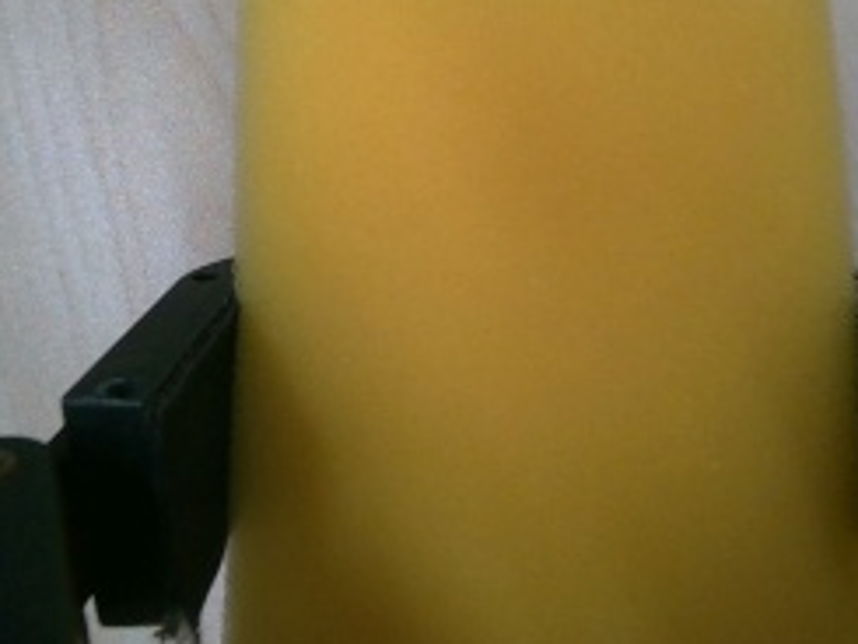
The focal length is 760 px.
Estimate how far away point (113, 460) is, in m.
0.064
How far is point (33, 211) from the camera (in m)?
0.118
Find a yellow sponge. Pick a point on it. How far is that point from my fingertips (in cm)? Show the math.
Where the fingertips would meet: at (517, 288), depth ~ 11.2 cm
Yellow sponge: at (555, 470), depth ~ 7.9 cm
Ahead = object depth - fingertip depth = 7.9 - 11.2 = -3.3 cm
Right of the fingertips ~ 0.1 cm
Down from the fingertips ~ 1.7 cm
Total distance = sqrt(ahead**2 + right**2 + down**2) = sqrt((-3.3)**2 + 0.1**2 + 1.7**2) = 3.7 cm
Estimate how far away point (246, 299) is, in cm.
8.4
